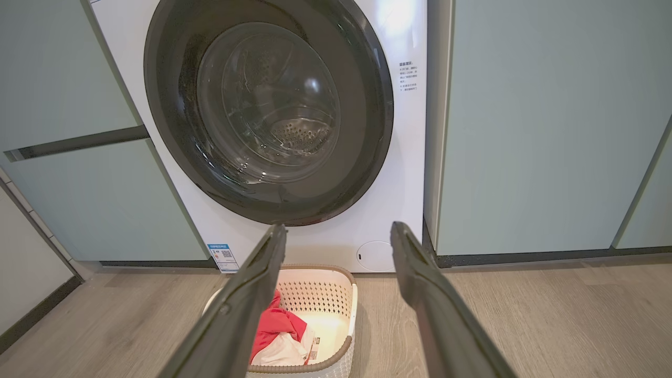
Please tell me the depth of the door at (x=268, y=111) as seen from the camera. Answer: The camera is 53.2 centimetres from the door at (x=268, y=111).
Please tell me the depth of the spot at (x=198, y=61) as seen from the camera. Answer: The camera is 47.9 centimetres from the spot at (x=198, y=61).
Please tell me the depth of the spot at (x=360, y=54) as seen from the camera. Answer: The camera is 40.7 centimetres from the spot at (x=360, y=54).
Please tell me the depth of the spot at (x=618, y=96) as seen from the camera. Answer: The camera is 42.9 centimetres from the spot at (x=618, y=96).
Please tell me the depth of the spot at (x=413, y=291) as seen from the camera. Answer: The camera is 7.7 centimetres from the spot at (x=413, y=291).
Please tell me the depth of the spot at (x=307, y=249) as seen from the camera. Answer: The camera is 69.7 centimetres from the spot at (x=307, y=249).
